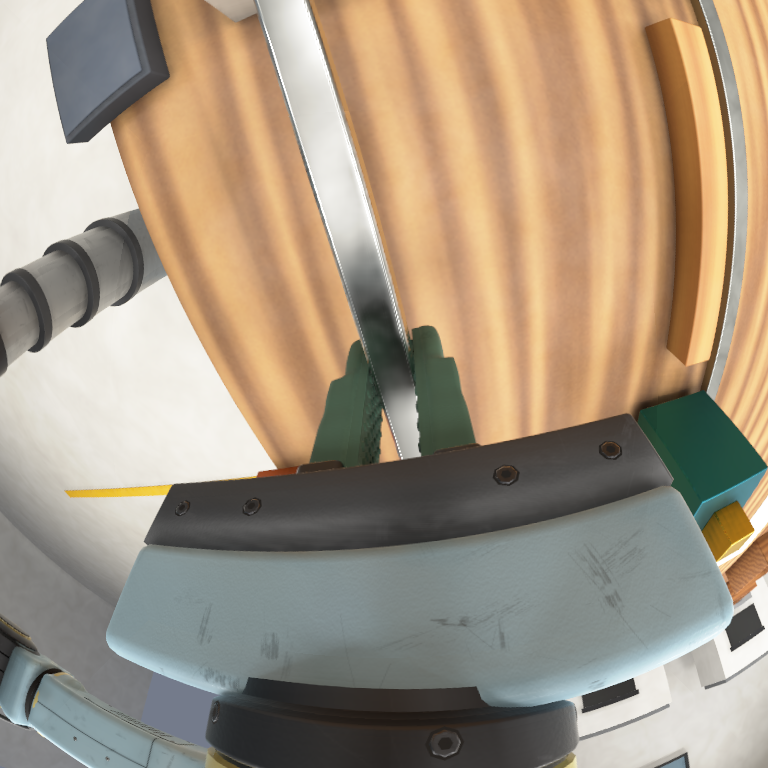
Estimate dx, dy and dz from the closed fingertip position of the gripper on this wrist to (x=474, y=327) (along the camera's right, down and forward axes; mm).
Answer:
(66, -31, 117)

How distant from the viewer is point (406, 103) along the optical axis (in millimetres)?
176

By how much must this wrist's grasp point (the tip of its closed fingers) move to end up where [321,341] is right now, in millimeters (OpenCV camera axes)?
(-57, -21, 128)

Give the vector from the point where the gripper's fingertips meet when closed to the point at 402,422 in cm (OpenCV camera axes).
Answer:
(0.1, 2.9, -1.4)

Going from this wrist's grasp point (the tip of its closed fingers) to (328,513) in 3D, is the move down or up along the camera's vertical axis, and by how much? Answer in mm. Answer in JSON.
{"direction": "down", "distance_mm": 38}

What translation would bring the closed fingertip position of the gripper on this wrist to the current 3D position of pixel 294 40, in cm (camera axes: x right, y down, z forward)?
(-3.1, -8.3, -9.0)

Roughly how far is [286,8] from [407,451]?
16.9 cm

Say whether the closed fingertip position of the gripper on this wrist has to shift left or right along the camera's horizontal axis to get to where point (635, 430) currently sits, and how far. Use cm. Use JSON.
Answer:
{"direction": "right", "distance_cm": 4.3}

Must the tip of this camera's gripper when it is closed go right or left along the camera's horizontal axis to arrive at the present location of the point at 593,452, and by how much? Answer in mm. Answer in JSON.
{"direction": "right", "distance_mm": 32}

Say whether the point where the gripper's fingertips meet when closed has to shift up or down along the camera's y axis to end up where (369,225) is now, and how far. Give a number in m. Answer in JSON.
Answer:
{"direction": "up", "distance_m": 0.033}

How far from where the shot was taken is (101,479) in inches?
73.68

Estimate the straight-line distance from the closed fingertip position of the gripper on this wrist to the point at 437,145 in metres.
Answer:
0.153

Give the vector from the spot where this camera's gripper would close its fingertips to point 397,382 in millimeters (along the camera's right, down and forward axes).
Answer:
(-1, 13, -25)

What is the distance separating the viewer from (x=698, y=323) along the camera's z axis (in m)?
0.213

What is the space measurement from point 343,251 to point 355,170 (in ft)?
0.083

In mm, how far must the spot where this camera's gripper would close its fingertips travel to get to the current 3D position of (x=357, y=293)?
49

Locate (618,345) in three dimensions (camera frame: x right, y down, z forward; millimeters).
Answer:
(216, -36, 270)

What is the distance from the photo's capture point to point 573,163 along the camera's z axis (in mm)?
189

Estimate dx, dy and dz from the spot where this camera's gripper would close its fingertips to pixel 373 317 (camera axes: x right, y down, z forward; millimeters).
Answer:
(-9, -8, -39)
